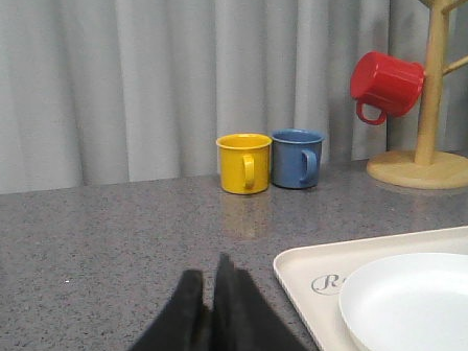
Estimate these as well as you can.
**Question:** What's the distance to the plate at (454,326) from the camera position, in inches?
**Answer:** 15.5

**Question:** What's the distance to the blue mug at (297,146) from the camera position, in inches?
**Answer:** 26.7

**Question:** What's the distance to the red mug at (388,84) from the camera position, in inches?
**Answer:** 25.9

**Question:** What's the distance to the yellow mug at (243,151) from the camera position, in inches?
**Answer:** 26.2

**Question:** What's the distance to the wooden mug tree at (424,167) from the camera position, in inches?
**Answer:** 28.8

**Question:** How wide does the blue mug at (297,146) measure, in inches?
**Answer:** 2.6

